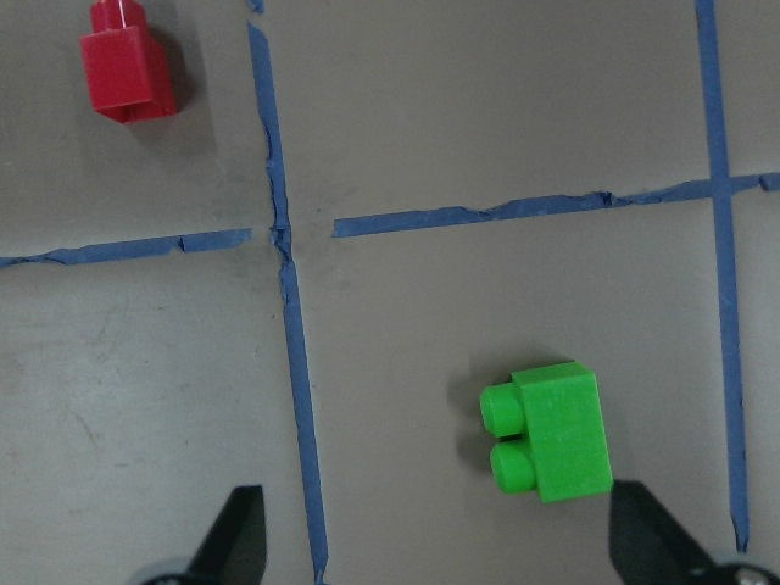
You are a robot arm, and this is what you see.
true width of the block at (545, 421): 0.056 metres
